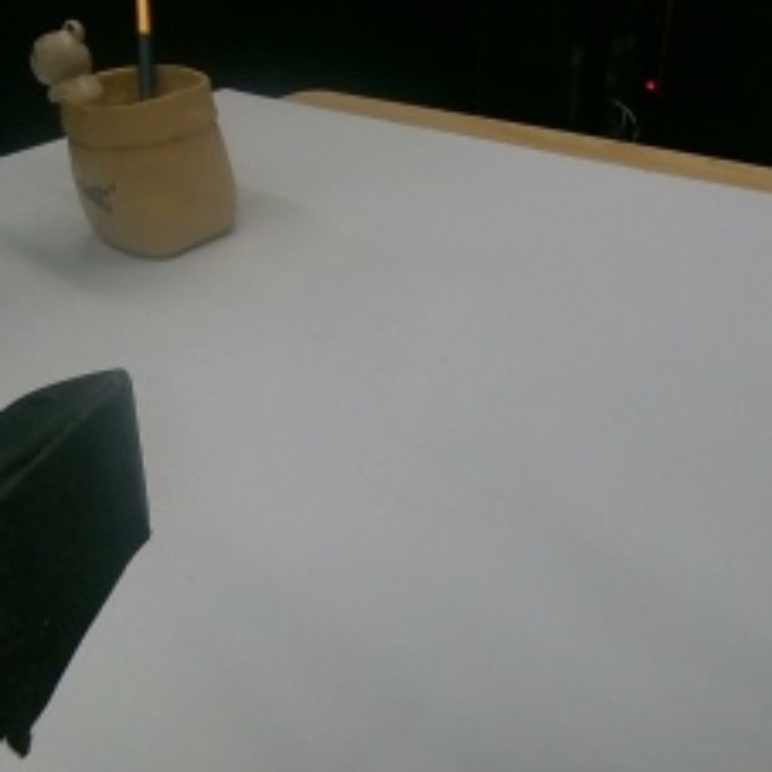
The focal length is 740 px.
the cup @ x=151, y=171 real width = 7.2 centimetres.
